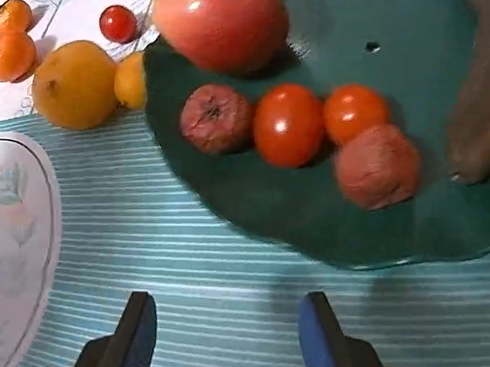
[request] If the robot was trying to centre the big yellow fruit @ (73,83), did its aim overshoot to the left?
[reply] no
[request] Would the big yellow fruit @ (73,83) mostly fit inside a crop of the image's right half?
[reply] no
